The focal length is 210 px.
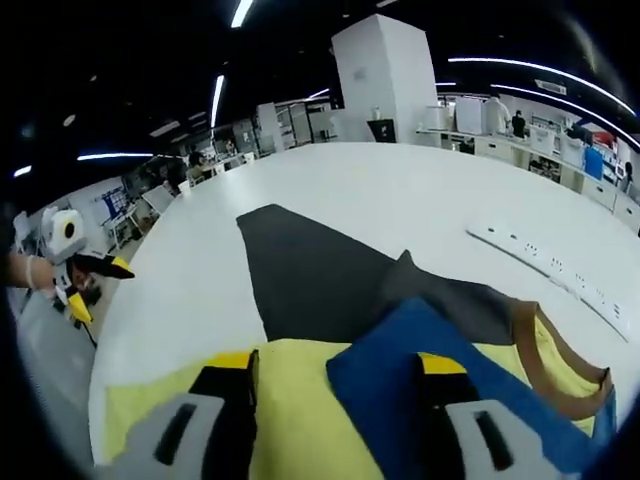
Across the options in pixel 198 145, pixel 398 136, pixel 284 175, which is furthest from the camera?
pixel 198 145

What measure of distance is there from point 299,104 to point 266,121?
105.6 cm

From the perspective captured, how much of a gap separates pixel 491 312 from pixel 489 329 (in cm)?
1.8

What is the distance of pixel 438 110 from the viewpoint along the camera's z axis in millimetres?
1668

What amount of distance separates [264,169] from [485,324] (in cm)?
97.8

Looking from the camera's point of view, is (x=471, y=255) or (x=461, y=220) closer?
(x=471, y=255)

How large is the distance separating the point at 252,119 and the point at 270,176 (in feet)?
19.27

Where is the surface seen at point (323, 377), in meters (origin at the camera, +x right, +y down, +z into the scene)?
(-0.005, 0.080, 0.121)

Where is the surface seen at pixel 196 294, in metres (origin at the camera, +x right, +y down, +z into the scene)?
(-0.165, 0.049, 0.217)

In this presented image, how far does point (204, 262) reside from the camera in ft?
0.91

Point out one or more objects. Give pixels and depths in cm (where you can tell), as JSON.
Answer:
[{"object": "brown-trimmed neckline", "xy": [560, 360]}, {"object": "grey sheet", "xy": [310, 270], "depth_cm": 22.1}, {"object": "white power strip", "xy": [540, 258]}, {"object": "yellow cloth", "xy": [290, 400], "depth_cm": 10.9}]

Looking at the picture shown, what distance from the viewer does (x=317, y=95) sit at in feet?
15.23

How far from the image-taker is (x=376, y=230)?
0.878 feet

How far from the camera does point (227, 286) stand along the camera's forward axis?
0.22 metres

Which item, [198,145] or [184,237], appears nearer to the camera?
[184,237]

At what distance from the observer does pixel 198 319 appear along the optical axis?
183 mm

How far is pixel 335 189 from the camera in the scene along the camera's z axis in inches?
16.91

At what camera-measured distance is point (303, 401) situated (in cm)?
10.8
